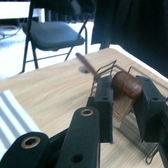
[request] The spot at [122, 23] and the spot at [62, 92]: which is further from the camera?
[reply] the spot at [122, 23]
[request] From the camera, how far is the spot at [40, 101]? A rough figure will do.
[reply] roughly 439 millimeters
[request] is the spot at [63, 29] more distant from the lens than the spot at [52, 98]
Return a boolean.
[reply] true
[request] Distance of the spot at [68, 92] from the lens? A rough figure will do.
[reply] roughly 476 millimeters
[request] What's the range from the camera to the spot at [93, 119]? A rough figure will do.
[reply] roughly 67 millimeters
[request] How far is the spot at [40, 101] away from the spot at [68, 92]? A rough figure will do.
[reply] roughly 82 millimeters
